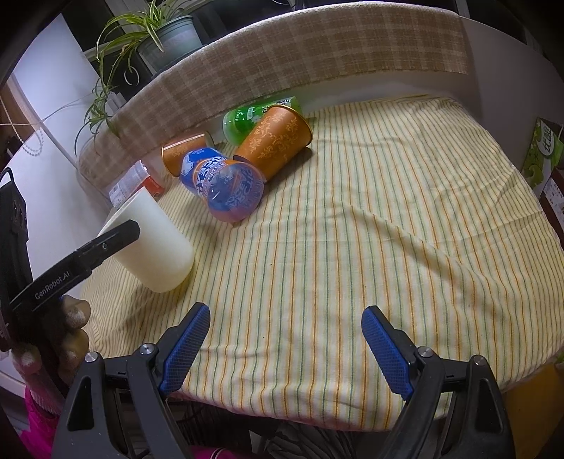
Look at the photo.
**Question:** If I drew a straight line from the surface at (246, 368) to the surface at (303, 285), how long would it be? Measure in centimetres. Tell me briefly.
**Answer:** About 8.5 centimetres.

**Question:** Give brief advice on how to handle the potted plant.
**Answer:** Hold it upright by the pot.

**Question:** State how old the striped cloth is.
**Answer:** The photo can't show how old the striped cloth is.

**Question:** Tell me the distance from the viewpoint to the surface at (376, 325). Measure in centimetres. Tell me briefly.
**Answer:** Its depth is about 8.9 centimetres.

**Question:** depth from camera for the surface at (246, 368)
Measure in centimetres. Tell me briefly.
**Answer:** It's 15.3 centimetres away.

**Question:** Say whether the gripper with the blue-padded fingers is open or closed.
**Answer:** It is open.

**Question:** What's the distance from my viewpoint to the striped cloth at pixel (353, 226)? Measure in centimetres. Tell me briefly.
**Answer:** It's roughly 18.9 centimetres from the lens.

